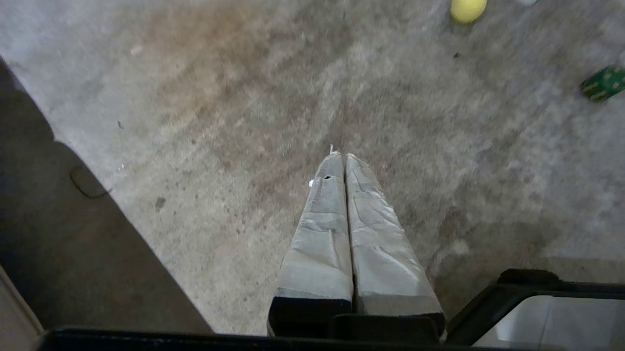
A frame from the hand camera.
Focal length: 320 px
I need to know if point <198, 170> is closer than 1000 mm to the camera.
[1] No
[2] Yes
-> 2
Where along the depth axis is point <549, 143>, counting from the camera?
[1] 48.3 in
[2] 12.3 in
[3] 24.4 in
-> 3
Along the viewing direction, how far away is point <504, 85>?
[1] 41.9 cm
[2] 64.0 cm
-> 2
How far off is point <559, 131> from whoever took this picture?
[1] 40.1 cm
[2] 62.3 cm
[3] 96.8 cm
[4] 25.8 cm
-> 2
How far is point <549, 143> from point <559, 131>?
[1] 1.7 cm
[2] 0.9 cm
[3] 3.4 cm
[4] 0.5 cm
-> 3
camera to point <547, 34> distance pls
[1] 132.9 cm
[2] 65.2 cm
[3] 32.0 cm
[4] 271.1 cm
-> 2
